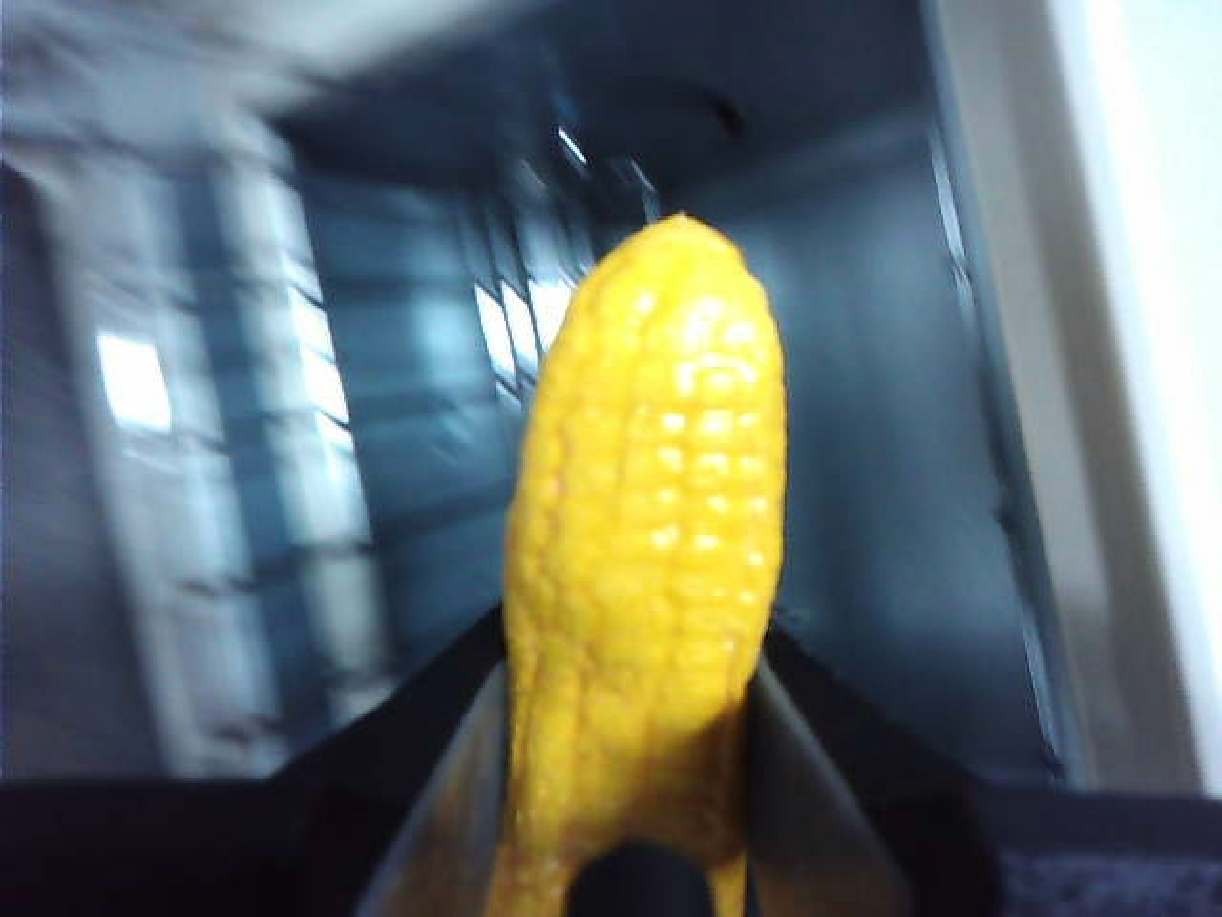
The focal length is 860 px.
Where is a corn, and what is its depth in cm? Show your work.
Position in the image: (642, 564)
Edges: (628, 839), (662, 223)
Apparent size = sqrt((662 - 628)**2 + (839 - 223)**2) = 617 px
True size ~ 7.3 cm
Distance from the camera = focal length * true size / apparent size = 860 * 7.3 / 617 = 10.2 cm
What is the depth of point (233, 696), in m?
0.199
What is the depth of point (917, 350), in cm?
28.4
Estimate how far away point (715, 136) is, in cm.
25.7
